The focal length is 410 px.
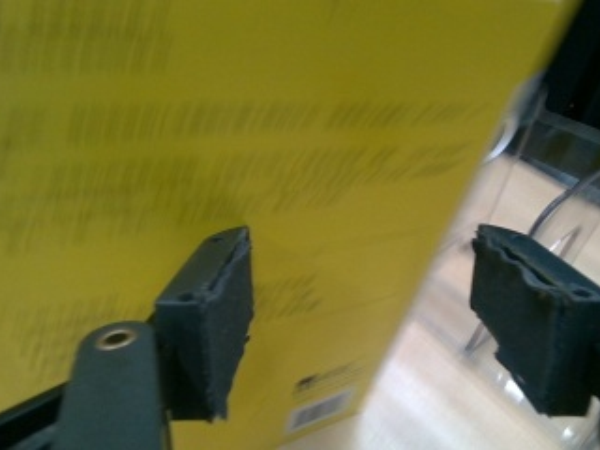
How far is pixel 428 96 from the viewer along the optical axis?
0.11 m

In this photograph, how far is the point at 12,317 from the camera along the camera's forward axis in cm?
10.9

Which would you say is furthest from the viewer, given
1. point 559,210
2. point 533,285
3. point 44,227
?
point 559,210

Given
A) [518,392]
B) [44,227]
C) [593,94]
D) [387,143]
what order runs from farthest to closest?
[593,94], [518,392], [387,143], [44,227]

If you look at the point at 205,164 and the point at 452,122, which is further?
the point at 452,122

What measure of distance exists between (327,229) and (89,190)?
0.07 meters

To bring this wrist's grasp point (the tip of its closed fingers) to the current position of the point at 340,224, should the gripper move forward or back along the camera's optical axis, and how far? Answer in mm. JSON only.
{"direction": "forward", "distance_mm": 21}

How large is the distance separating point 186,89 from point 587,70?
1645mm

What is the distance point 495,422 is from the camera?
233 millimetres

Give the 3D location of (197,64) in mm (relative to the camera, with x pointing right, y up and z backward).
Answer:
(-21, 34, -87)

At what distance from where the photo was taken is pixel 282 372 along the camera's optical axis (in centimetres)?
17.5

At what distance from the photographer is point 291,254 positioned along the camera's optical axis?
13.3 centimetres

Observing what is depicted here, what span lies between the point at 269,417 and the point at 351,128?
14.7 cm

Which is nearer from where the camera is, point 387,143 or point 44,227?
point 44,227

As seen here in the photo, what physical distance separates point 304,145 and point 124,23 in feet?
0.16

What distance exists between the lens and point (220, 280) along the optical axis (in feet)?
0.25

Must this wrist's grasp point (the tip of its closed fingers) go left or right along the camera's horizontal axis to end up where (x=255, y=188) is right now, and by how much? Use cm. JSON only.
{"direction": "left", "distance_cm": 2.8}

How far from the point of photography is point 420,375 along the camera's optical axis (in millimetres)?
255

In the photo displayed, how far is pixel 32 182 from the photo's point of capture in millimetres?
90

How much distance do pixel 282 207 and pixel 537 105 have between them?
0.27 meters

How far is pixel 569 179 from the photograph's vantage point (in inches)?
11.68

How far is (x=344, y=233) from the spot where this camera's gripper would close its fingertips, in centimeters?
2.5

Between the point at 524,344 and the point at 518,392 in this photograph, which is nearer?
the point at 524,344

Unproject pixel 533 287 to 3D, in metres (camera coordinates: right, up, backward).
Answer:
(0.043, -0.012, -0.073)

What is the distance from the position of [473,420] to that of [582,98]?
153.8cm

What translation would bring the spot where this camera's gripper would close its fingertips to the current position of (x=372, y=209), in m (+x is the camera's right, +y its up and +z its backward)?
(0.008, 0.012, -0.023)

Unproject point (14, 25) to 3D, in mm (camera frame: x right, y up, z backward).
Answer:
(-49, 34, -73)
